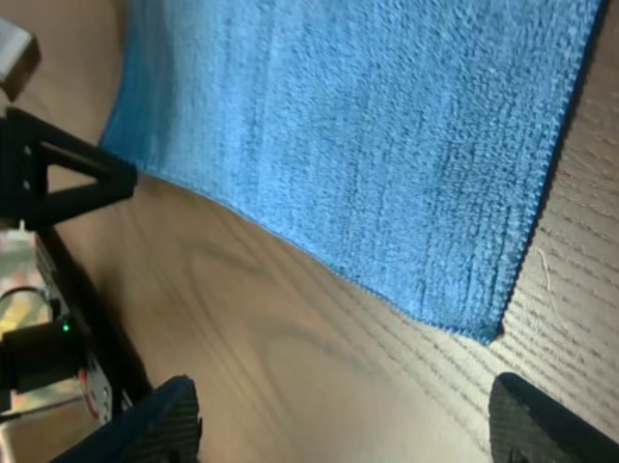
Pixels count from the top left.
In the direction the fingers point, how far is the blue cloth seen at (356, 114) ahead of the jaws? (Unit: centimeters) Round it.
11 centimeters.
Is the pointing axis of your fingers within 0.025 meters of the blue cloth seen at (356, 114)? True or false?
False.
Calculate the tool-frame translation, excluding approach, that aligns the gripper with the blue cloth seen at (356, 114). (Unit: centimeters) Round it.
1 centimeter right and 4 centimeters up.
